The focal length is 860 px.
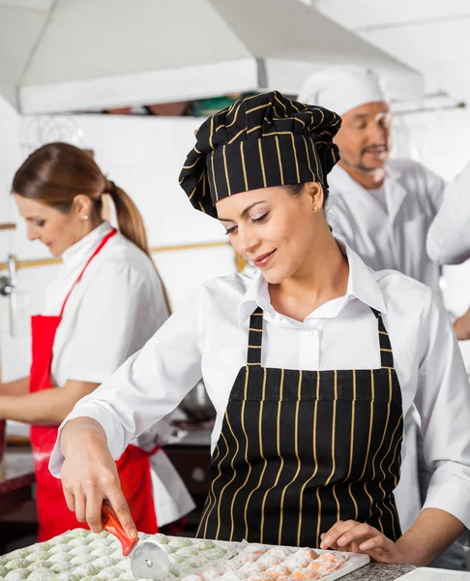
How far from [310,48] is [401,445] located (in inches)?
61.0

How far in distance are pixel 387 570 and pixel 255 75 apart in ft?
5.45

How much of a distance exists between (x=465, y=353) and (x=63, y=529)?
146 cm

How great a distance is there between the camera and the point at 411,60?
3.21m

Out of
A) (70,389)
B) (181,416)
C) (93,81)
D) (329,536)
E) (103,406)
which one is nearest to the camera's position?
(329,536)

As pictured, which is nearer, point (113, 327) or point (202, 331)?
point (202, 331)

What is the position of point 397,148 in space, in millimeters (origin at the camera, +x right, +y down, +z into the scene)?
(586, -509, 3078)

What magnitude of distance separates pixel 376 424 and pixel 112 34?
6.26 feet

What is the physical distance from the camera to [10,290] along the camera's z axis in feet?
11.9

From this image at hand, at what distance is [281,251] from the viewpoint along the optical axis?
5.15ft

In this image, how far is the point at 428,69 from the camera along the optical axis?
3.14 meters

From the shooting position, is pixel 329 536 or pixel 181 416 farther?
pixel 181 416

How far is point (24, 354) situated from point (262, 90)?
1.75m

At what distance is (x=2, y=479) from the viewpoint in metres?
2.78

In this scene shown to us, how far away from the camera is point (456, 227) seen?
6.98 feet

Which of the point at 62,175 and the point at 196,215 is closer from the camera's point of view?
the point at 62,175

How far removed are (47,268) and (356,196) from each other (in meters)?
1.62

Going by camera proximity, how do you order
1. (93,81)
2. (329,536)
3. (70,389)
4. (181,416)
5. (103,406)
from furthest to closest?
(181,416) > (93,81) > (70,389) > (103,406) > (329,536)

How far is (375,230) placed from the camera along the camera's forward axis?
9.03 ft

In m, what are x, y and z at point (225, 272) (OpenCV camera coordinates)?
(-0.04, -0.08, 3.64)

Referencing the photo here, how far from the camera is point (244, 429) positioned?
63.6 inches

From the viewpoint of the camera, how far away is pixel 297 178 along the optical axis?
5.24 feet

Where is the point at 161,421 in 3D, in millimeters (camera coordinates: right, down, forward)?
(-207, 372, 2432)
